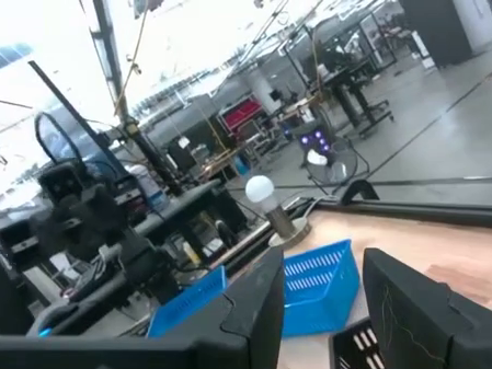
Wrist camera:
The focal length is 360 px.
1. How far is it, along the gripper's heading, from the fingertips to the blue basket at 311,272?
34.1 centimetres.
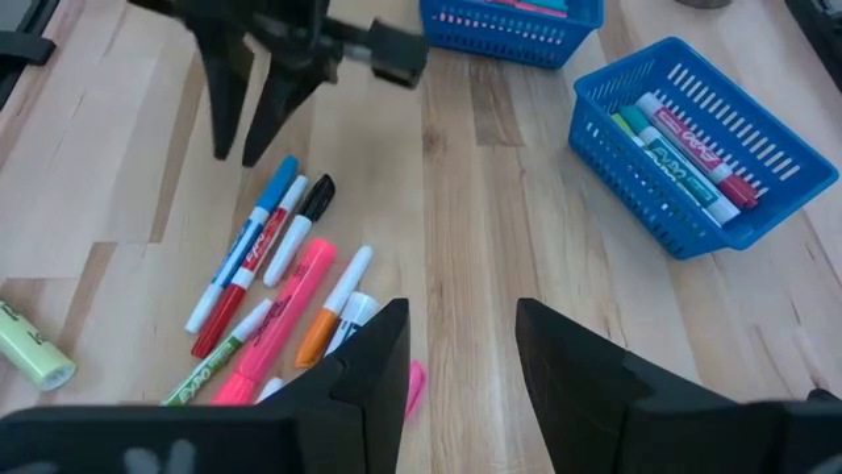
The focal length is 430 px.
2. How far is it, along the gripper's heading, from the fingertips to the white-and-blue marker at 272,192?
19.2 centimetres.
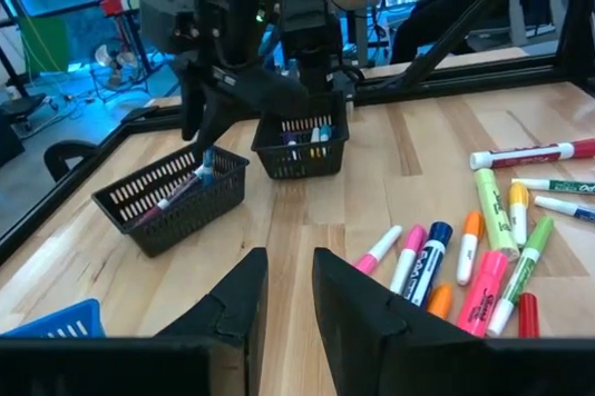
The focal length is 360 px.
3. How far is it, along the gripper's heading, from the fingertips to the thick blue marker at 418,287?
13.5 centimetres.
